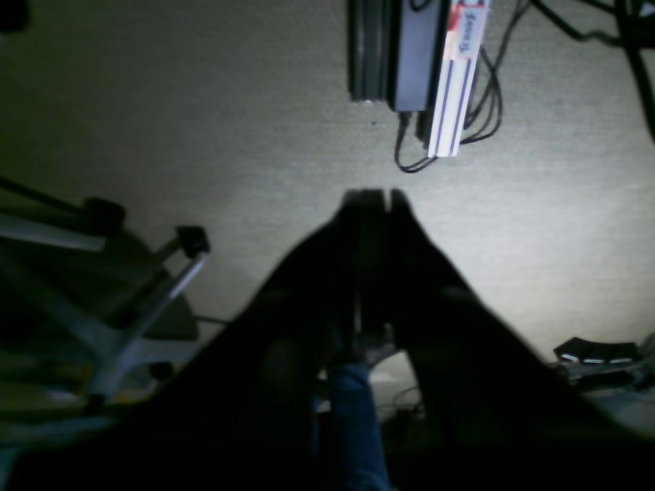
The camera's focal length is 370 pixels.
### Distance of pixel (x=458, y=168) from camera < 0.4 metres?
No

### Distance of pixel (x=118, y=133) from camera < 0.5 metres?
No

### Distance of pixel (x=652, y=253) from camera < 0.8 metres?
No

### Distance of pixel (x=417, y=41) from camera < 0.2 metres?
No

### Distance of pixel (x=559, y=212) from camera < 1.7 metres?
Yes

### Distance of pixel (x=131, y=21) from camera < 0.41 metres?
No

